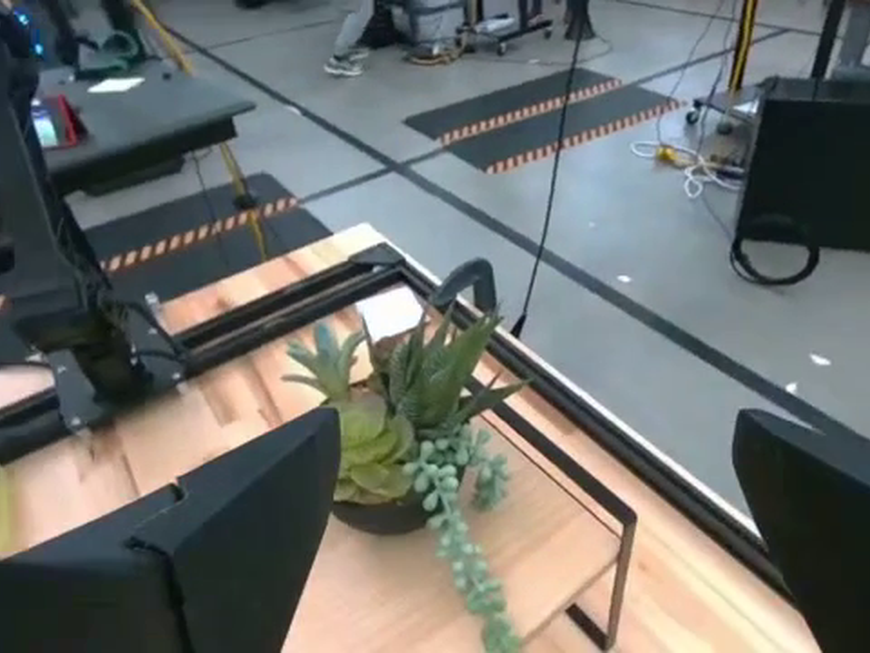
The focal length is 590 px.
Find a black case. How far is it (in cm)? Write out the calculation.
Position in the image: (847, 155)
Endpoints: (839, 248), (860, 81)
Size in pixels = √((860 - 839)² + (248 - 81)²) = 168 px
True size ≈ 59.4 cm
Depth = focal length × true size / size in pixels = 590 × 59.4 / 168 = 208.6 cm
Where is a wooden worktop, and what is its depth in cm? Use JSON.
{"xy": [675, 590], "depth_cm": 47.6}
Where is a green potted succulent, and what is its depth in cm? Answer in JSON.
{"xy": [397, 432], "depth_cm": 32.6}
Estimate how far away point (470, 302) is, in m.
0.797
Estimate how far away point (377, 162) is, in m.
3.201
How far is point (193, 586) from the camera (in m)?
0.062
